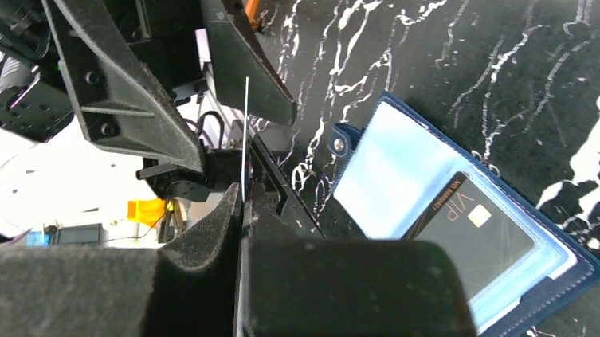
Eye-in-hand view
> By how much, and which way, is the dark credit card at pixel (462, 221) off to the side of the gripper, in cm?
12.4 centimetres to the right, roughly.
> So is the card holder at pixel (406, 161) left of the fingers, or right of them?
Right, I think.
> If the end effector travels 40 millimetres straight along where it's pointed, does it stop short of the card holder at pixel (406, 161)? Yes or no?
Yes.
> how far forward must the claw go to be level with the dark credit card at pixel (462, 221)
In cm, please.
Something like 1.1 centimetres.
